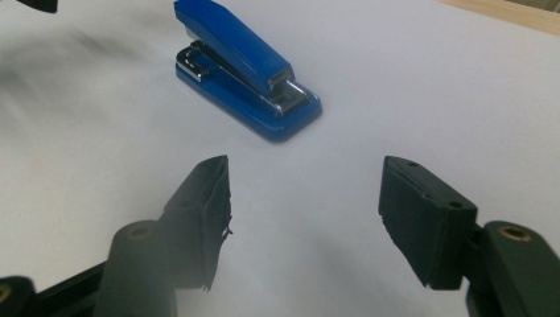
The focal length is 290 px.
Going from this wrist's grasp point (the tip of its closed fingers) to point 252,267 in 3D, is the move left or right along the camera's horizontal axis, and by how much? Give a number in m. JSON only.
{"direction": "left", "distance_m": 0.022}

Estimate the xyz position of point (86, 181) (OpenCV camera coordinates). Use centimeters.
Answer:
(-12.3, 1.5, 18.2)

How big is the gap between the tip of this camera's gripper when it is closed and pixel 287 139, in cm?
8.3

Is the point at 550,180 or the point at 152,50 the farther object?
the point at 152,50

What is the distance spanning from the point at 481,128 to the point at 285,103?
0.428 ft

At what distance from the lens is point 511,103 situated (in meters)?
0.20

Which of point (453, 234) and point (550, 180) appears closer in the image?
point (453, 234)

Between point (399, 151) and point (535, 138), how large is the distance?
0.09m

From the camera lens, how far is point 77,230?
0.524 feet

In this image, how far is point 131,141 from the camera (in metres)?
0.20

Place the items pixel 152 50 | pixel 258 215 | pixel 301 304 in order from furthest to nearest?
pixel 152 50 → pixel 258 215 → pixel 301 304

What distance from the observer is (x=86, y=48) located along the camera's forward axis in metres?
0.29

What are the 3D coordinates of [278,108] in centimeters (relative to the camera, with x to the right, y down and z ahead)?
(-0.1, -3.2, 18.7)

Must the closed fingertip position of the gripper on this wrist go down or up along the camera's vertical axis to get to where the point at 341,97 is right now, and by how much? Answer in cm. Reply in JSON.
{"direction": "up", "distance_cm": 5.3}

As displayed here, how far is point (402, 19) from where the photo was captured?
0.950 ft

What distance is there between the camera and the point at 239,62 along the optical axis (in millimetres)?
189

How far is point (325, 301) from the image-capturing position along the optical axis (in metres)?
0.13

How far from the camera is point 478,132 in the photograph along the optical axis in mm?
187

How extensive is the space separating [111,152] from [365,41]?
232 millimetres

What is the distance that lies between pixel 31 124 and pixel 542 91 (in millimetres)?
385

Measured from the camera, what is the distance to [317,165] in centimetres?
17.8

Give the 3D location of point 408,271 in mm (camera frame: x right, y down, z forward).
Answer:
(61, 53, 134)

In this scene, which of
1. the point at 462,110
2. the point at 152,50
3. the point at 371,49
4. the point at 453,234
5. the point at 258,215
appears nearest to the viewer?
the point at 453,234

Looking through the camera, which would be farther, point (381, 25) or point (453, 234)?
point (381, 25)

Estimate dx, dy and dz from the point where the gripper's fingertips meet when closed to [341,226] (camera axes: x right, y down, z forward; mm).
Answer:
(24, 29, 38)

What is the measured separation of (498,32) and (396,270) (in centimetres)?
25.8
